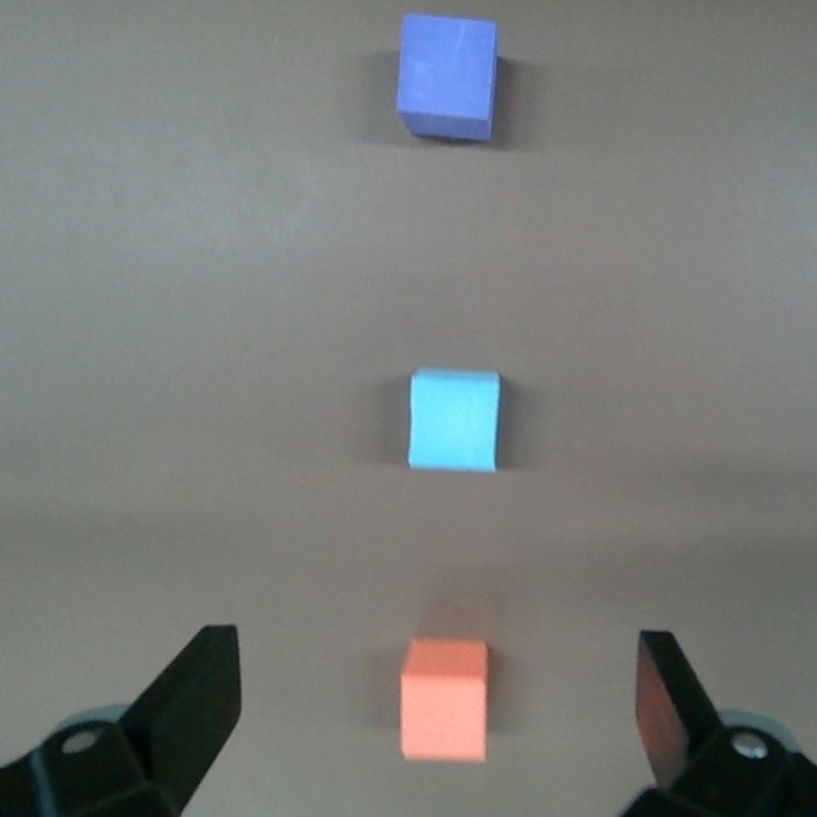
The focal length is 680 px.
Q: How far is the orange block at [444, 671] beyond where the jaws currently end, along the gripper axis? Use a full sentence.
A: For the fingertips to be even with the orange block at [444, 671], the arm must advance 32.5 cm.
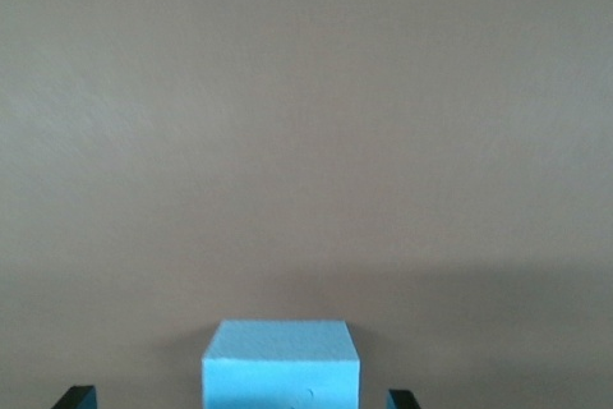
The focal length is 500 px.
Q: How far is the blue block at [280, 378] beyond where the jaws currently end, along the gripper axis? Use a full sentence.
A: For the fingertips to be even with the blue block at [280, 378], the arm must advance 2.0 cm.
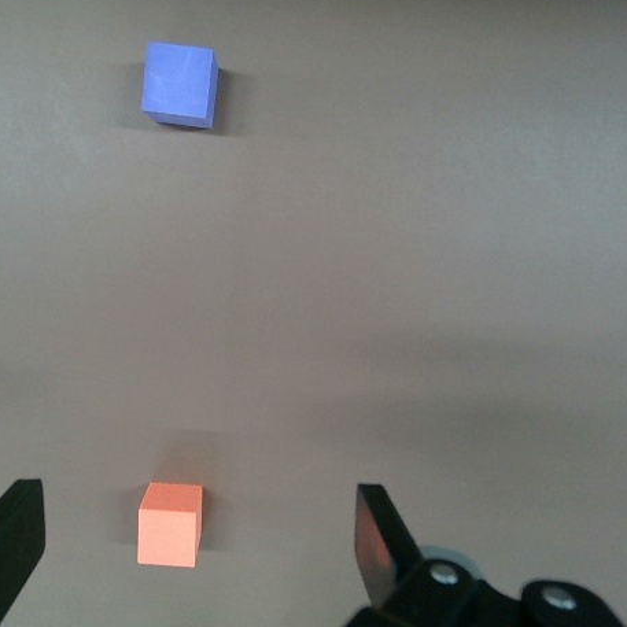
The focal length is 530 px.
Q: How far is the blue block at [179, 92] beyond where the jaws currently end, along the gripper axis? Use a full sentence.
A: For the fingertips to be even with the blue block at [179, 92], the arm must advance 34.0 cm.
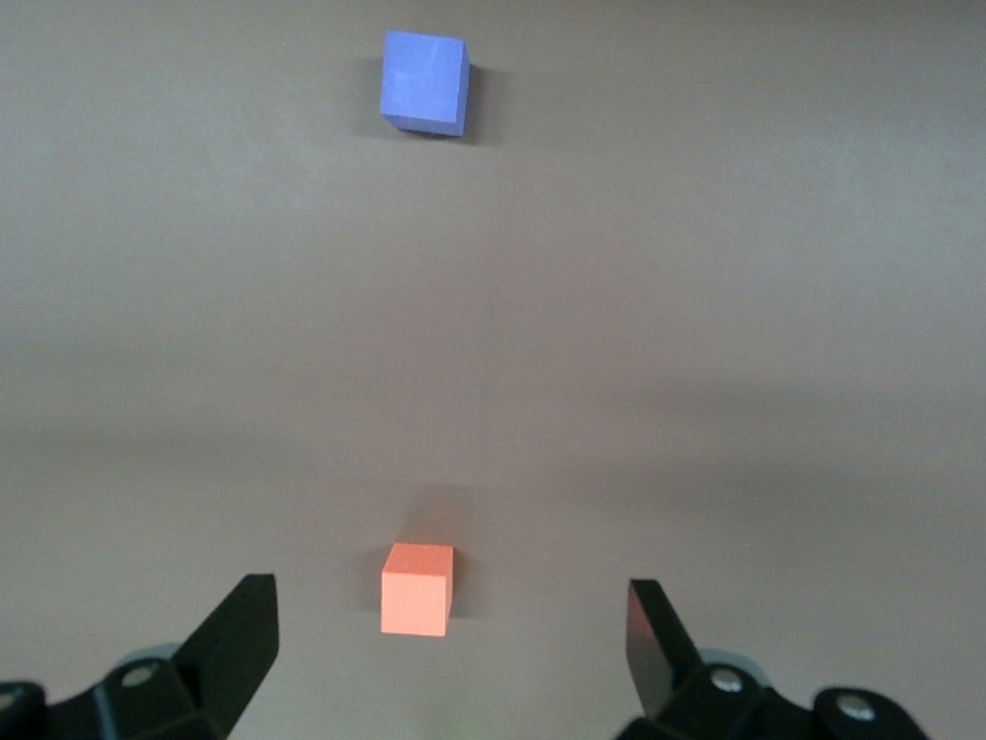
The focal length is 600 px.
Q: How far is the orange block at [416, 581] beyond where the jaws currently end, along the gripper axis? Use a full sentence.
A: For the fingertips to be even with the orange block at [416, 581], the arm must advance 36.6 cm.
